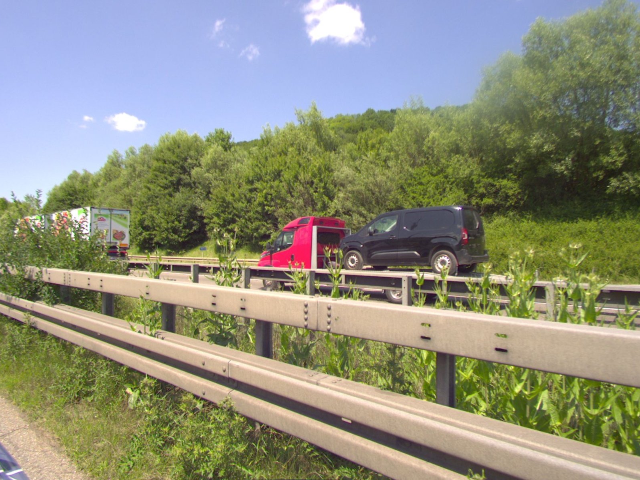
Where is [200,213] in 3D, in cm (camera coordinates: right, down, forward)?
(-1272, -272, 4182)

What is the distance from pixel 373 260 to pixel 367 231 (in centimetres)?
95

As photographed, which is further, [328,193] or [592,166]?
[328,193]

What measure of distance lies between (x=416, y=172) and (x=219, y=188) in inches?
755

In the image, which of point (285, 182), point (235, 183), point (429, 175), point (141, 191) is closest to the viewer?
point (429, 175)

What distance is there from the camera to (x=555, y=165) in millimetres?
20851

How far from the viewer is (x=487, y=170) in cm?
2506

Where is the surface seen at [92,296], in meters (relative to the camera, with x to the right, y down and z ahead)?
(-3.42, 0.82, 5.83)

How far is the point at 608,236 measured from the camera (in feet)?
64.4

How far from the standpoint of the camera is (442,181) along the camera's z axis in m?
27.1

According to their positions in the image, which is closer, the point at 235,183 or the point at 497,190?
the point at 497,190

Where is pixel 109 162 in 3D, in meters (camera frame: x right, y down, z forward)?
(-33.56, -11.95, 61.60)

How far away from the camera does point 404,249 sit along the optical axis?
11372 mm

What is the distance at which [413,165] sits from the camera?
96.5 feet

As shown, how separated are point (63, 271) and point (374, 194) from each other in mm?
24774

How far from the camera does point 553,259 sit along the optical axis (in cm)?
230

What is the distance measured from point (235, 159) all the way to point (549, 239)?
43.0 meters

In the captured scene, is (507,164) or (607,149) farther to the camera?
(507,164)

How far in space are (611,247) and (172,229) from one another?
36208 mm

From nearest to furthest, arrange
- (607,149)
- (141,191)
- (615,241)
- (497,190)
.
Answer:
(615,241) → (607,149) → (497,190) → (141,191)

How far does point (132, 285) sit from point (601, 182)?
87.0 feet

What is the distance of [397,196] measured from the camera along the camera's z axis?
2763cm

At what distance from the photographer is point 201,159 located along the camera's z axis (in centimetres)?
4554
